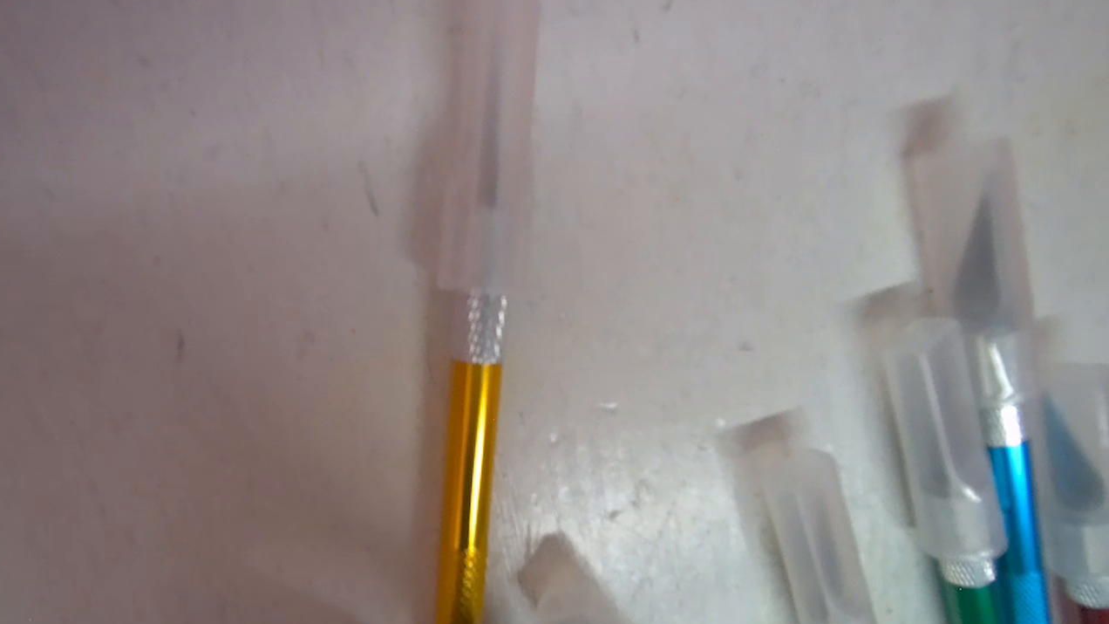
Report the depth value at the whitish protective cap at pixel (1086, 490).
0.106 metres

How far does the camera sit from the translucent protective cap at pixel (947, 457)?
0.100 metres

